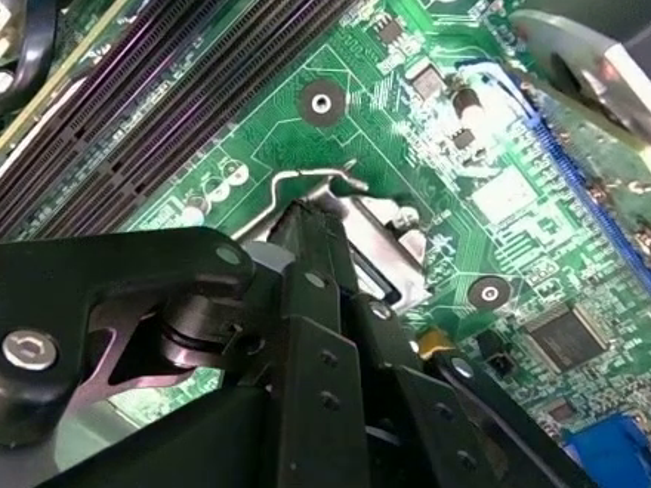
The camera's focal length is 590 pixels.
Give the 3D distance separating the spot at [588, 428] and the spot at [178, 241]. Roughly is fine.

0.16 meters

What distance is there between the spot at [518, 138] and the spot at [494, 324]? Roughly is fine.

0.06 meters

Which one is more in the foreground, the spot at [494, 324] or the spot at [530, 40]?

the spot at [530, 40]

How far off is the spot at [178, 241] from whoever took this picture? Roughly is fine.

0.11 meters

